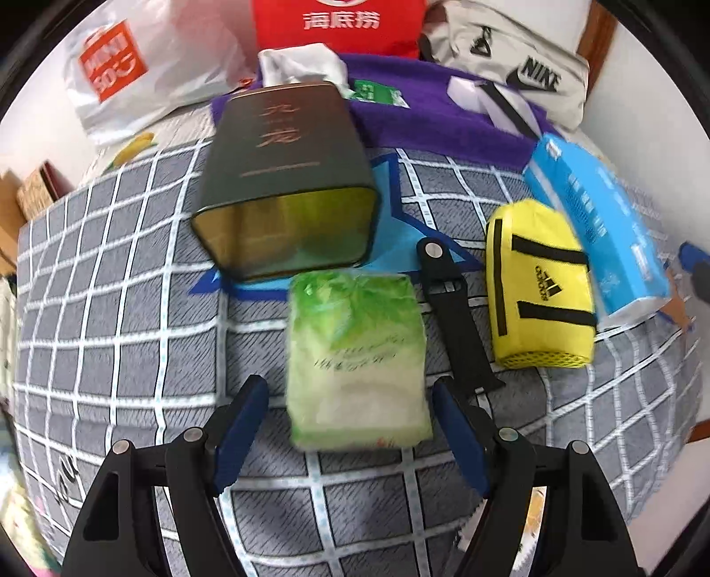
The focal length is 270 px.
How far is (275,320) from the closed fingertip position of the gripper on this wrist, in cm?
4.8

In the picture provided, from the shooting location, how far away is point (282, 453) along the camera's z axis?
0.356 feet

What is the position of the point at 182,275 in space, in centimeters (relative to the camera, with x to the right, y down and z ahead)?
(-9.9, -1.9, 13.9)

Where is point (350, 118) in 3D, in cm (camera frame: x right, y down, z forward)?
(0.0, -10.0, 11.8)

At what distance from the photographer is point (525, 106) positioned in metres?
0.221

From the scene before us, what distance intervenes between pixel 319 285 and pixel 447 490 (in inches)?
4.47

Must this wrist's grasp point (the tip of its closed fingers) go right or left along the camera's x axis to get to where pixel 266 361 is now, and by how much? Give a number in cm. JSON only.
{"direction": "left", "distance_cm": 4.0}

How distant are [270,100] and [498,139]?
0.590 feet

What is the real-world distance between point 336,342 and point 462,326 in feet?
0.236

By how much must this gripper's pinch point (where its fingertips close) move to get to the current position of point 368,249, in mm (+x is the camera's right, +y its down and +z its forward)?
(10, -65, 8)

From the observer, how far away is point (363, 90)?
22.4 centimetres

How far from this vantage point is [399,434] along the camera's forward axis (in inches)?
3.72

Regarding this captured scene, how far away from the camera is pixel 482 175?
0.191 m

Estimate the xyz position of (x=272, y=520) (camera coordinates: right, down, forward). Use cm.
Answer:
(-3.5, 9.4, 9.0)

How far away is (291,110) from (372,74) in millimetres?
257

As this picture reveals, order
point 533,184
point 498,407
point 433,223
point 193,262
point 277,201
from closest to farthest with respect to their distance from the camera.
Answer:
1. point 277,201
2. point 498,407
3. point 193,262
4. point 433,223
5. point 533,184

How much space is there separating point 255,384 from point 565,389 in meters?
0.169

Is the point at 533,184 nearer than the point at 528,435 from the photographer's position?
No

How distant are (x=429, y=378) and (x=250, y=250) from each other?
0.105 metres

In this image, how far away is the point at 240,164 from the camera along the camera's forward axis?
9.7cm

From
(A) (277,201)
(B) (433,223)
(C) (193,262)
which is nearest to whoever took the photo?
(A) (277,201)

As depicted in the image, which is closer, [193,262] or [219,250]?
[219,250]

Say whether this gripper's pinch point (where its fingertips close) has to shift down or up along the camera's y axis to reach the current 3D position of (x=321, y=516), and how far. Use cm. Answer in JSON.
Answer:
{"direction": "down", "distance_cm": 6.0}

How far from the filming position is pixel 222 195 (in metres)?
0.091

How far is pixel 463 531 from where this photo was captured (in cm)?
9.3

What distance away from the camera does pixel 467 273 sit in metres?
0.151

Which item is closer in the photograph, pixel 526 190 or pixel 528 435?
pixel 528 435
